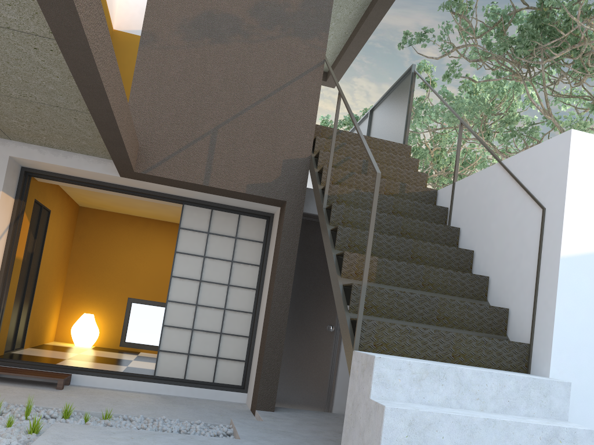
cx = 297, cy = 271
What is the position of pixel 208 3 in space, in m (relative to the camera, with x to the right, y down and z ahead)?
(-0.84, -2.55, 4.88)

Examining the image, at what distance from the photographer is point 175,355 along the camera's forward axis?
5.34 metres

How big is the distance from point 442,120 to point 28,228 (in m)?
5.01

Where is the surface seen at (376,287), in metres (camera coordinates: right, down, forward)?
(0.50, 0.10, 3.23)

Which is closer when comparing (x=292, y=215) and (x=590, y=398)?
(x=590, y=398)

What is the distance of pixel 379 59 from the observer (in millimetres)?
18052

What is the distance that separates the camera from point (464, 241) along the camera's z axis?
4.15m

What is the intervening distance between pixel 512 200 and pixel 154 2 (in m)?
3.67

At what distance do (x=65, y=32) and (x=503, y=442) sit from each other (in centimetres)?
280

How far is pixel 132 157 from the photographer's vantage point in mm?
4367

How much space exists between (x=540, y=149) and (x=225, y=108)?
2.81 metres

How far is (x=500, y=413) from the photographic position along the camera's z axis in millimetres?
2709

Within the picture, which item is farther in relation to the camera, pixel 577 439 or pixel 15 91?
pixel 15 91

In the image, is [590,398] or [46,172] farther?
[46,172]

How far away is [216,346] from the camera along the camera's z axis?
5434 millimetres

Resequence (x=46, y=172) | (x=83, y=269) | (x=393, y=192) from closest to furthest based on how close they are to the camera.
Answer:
(x=393, y=192) → (x=46, y=172) → (x=83, y=269)

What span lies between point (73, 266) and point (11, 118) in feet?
13.0

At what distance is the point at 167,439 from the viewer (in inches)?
127

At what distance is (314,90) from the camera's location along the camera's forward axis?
505 centimetres

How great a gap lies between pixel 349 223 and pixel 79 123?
223 centimetres

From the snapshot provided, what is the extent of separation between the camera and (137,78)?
4.68 m

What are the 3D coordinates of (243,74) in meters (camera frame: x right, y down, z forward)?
(-0.51, -1.88, 4.90)

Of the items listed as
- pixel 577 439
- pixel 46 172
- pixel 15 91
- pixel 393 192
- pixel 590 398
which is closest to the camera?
pixel 577 439
